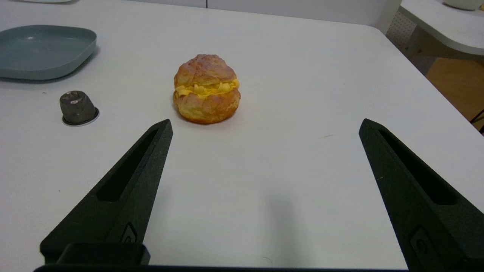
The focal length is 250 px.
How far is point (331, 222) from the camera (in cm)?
20.4
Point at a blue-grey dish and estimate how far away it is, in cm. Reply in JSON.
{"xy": [44, 50], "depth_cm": 36.1}
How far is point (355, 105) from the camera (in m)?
0.33
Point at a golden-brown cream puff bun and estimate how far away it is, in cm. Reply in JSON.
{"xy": [205, 95], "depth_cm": 25.2}
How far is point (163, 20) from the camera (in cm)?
49.5
